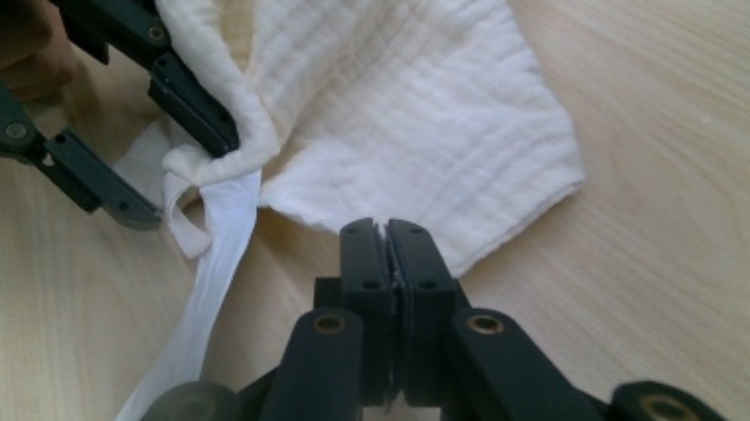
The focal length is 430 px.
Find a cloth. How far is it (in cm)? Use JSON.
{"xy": [403, 121], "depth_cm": 16.0}
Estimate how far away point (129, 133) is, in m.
0.195
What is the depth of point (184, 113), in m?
0.149
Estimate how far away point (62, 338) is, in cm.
14.5
